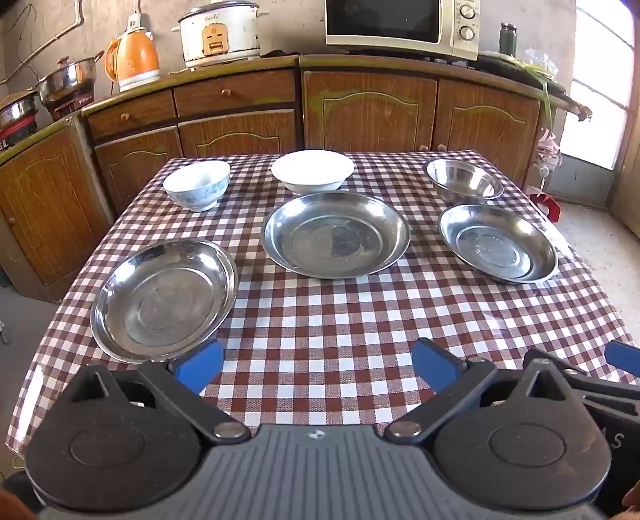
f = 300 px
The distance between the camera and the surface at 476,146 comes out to 0.784 m.
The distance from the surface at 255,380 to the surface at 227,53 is 0.949 m.
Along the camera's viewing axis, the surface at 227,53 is 0.728 m out.
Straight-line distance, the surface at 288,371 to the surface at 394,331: 0.128 m.
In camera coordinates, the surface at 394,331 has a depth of 0.330 m.
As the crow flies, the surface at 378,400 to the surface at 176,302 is 0.286 m.
